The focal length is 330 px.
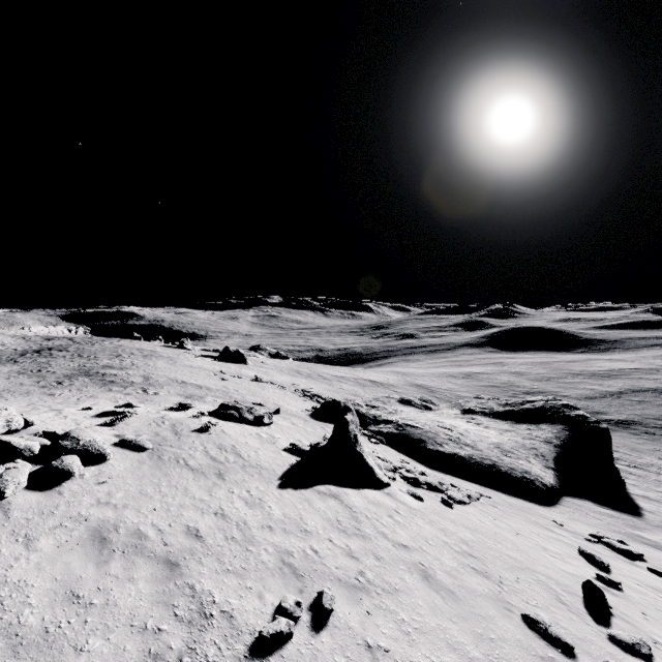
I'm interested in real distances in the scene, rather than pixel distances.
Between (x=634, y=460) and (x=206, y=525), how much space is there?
139 feet

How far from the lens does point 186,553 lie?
7.74 meters

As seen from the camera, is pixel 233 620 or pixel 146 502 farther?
pixel 146 502

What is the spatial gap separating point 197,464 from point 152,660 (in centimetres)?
665

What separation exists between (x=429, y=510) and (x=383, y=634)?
25.4 feet

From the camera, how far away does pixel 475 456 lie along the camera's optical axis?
2420 centimetres

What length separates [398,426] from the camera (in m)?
28.8

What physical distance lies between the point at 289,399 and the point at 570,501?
24.3 metres

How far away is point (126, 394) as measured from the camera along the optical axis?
2395 cm

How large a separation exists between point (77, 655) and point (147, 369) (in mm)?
34314

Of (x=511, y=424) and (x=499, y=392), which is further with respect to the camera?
(x=499, y=392)

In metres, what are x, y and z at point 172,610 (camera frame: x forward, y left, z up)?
(6.30, 3.02, -5.33)

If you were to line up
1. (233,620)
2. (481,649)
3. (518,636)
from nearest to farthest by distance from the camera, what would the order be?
(233,620) → (481,649) → (518,636)

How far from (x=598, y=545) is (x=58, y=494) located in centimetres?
2167

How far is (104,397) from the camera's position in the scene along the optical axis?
2234 cm

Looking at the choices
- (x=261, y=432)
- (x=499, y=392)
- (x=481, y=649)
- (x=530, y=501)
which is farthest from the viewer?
(x=499, y=392)

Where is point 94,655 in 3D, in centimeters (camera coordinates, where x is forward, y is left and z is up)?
(527, 376, -516)

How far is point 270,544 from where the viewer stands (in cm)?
886

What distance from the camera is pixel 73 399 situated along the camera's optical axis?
21188mm

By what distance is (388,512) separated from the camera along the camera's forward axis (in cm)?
1245

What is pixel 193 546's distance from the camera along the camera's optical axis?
26.3 feet

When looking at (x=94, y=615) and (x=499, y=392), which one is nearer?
(x=94, y=615)

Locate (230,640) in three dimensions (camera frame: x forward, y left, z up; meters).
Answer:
(6.07, 1.85, -5.69)
